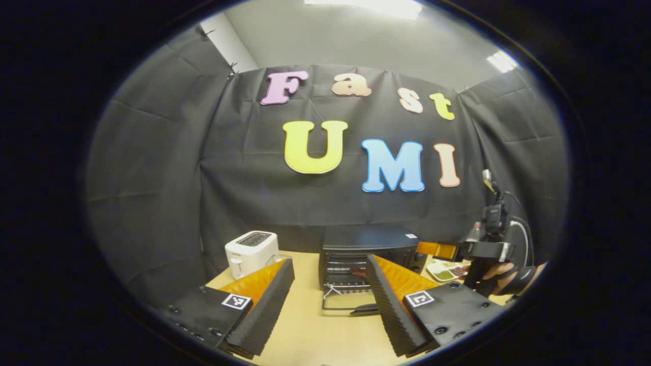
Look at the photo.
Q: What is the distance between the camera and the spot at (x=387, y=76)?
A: 921 mm
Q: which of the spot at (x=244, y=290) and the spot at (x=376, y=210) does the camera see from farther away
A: The spot at (x=376, y=210)
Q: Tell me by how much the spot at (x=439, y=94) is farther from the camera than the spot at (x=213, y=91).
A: 174 mm
